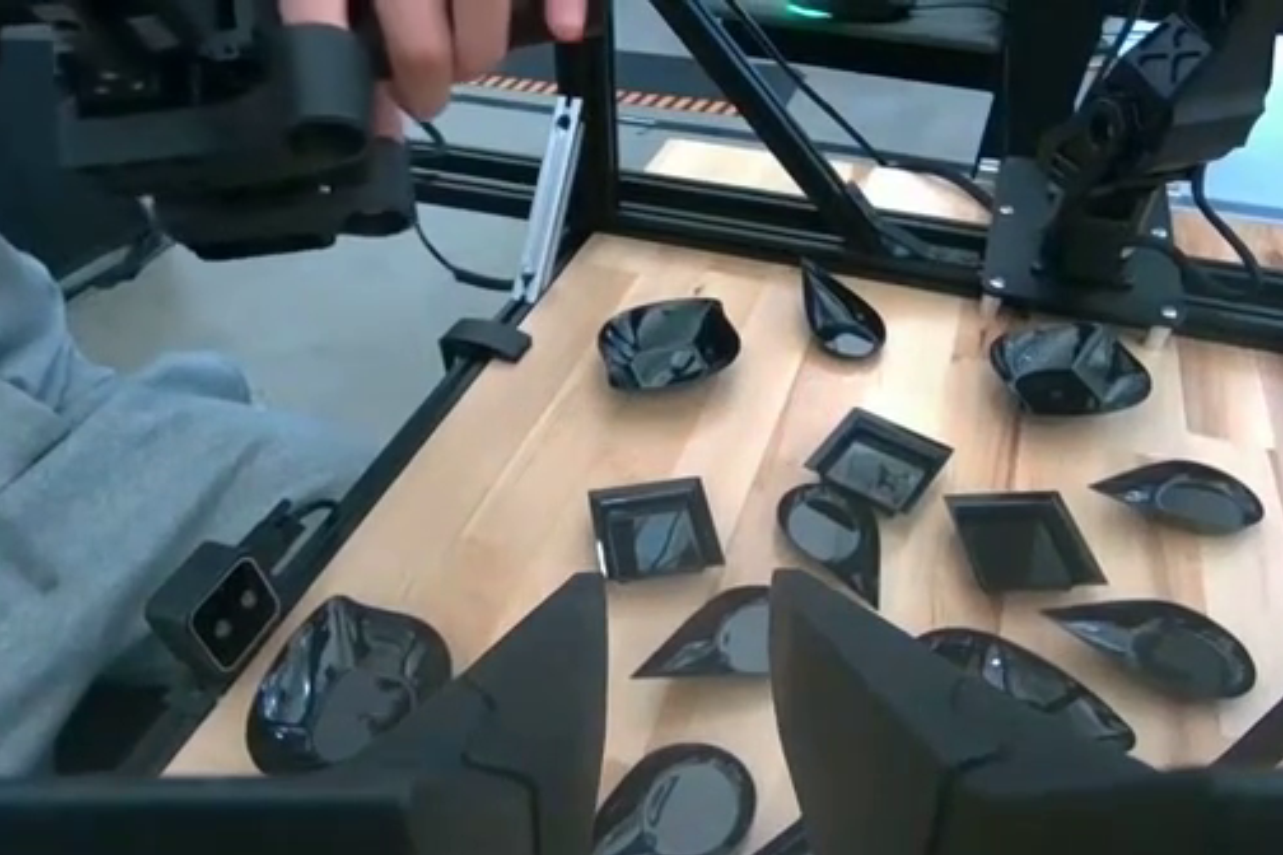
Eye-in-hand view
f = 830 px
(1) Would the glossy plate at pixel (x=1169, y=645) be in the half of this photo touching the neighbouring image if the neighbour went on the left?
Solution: No.
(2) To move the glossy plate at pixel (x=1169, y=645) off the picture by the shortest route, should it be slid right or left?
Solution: Right.
